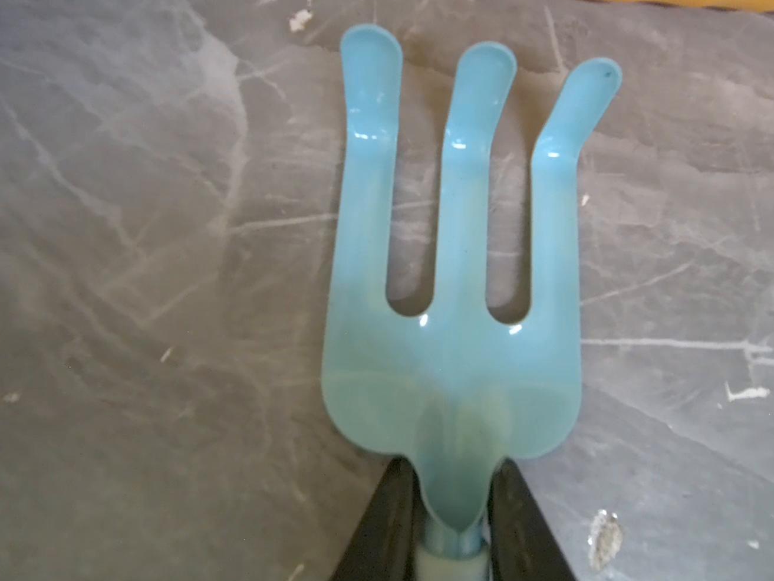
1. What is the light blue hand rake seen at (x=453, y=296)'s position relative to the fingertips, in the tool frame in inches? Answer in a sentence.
Relative to the gripper's fingertips, the light blue hand rake seen at (x=453, y=296) is positioned 0.1 inches right, 1.3 inches up and 1.0 inches forward.
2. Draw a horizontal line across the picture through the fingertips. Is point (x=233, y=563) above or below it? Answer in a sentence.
Point (x=233, y=563) appears below the fingertips in the picture.
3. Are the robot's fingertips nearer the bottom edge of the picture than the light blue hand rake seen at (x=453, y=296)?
Yes.
